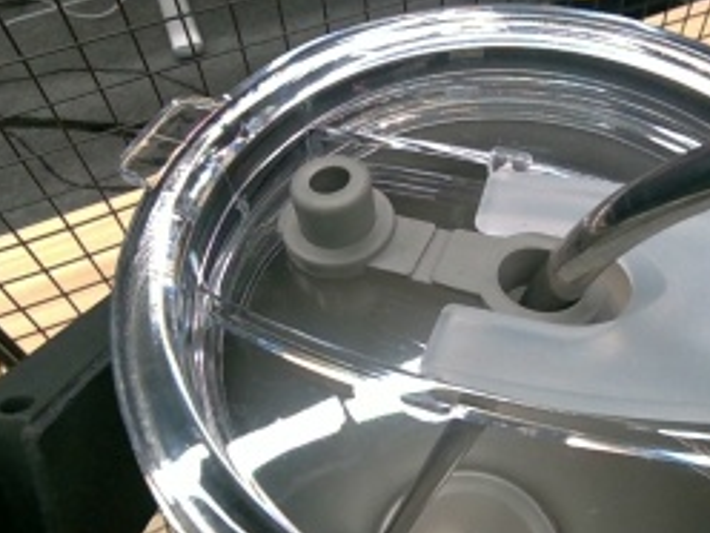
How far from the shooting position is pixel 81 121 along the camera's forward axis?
4.773 feet

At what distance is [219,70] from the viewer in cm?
160.8

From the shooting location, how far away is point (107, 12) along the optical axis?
1739 millimetres

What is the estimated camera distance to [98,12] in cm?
175.2

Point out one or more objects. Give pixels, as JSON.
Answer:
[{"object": "lidded tumbler", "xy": [556, 308]}]

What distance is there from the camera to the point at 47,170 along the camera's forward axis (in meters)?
1.393
